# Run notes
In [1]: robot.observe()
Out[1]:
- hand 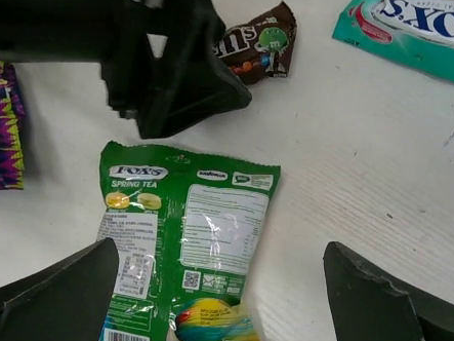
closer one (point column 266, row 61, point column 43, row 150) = point column 266, row 61
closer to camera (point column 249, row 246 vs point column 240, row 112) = point column 249, row 246
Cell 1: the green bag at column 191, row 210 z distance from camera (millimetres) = 274
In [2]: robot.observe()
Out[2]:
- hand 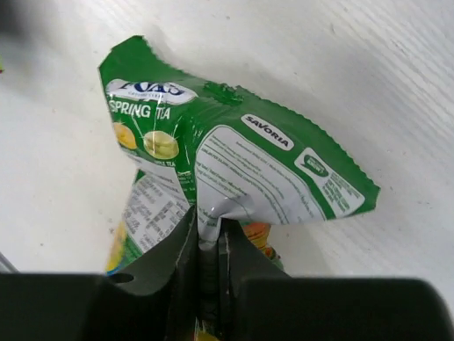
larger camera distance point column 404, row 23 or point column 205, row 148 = point column 404, row 23
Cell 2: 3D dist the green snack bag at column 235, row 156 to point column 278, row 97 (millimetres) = 63
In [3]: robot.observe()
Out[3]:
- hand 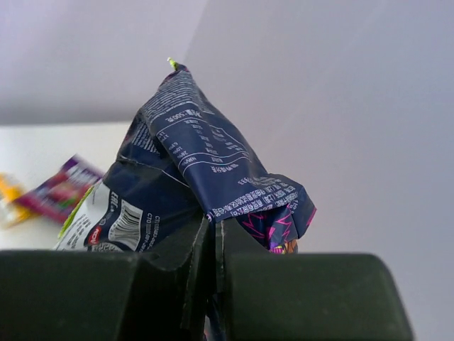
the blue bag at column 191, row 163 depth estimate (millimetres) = 128
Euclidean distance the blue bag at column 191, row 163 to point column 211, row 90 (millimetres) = 679
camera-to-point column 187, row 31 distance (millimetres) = 749
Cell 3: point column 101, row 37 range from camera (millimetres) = 650
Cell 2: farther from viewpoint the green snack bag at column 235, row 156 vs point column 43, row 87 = point column 43, row 87
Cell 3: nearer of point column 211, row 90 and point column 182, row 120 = point column 182, row 120
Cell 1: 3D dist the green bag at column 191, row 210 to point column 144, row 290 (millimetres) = 64
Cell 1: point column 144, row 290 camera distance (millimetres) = 274
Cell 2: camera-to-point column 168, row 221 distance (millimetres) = 170
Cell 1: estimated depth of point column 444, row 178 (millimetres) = 275
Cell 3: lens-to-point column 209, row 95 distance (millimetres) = 777
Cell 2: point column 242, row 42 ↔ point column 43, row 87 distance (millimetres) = 130
